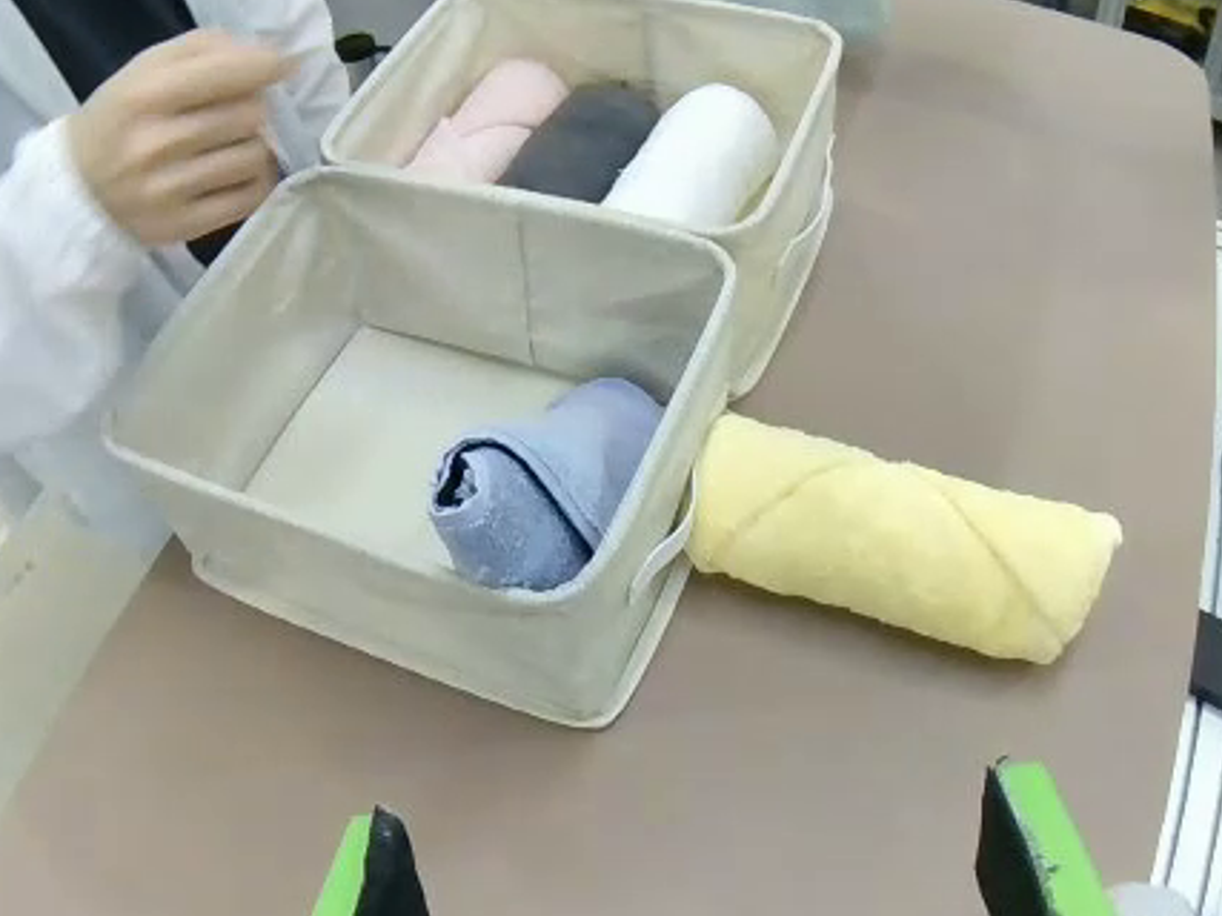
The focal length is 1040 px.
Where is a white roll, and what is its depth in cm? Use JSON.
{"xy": [702, 161], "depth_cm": 64.1}
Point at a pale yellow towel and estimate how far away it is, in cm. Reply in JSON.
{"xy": [994, 573], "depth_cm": 47.9}
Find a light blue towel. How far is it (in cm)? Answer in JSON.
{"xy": [525, 490], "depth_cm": 40.5}
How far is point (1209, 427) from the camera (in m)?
0.589
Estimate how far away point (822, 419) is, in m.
0.617
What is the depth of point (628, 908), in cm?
47.5
